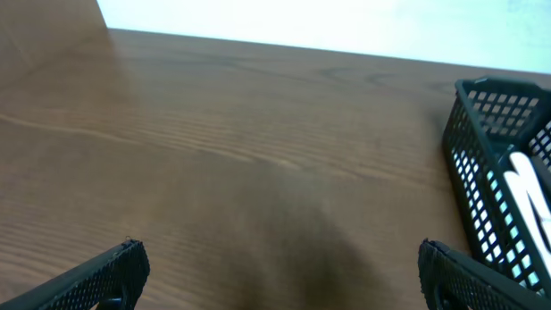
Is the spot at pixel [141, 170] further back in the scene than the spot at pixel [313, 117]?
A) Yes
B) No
B
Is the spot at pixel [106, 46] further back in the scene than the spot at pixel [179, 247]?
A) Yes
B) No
A
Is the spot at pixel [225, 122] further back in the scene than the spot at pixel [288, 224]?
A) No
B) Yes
B
